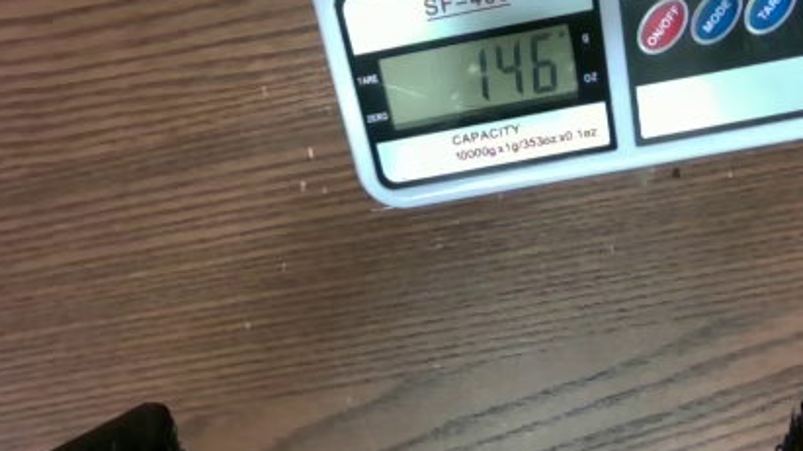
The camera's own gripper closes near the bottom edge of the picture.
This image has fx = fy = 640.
### With respect to the gripper, is the scale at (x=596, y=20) located on the left or on the right?
right

### To point the jaws dead-on at the display, how much should they move horizontally and vertically in the gripper's frame? Round it.
right 0cm, up 3cm

### distance from camera to the display? Round it.
17cm

### wrist view, fingers at the scale, up or down?
up

### Along the direction of approach, how far does the scale lie ahead of the tips? Round it.
10cm

